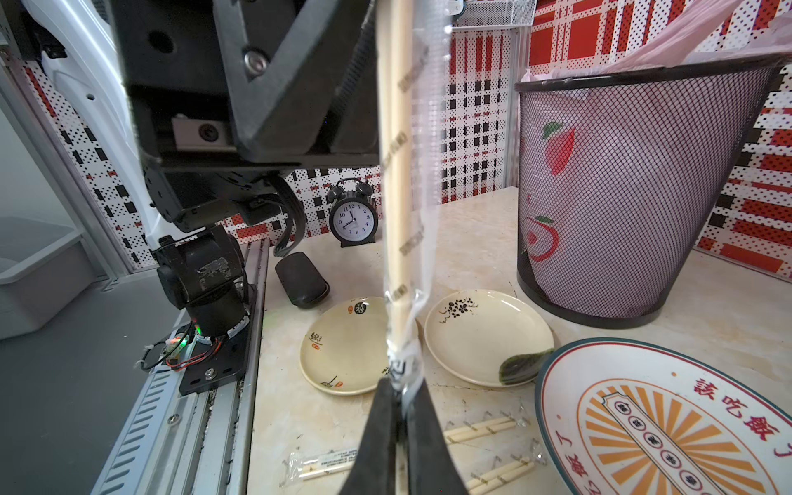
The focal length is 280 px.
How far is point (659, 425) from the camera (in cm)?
25.2
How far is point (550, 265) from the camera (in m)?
0.37
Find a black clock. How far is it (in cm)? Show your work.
Position in the image: (353, 213)
Endpoints: (329, 215), (374, 208)
Span in pixels = √((374 - 329)² + (215 - 208)²) = 46 px
True span ≈ 9.5 cm
Depth = focal length × true span / span in pixels = 280 × 9.5 / 46 = 57.8 cm
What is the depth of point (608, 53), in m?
0.57
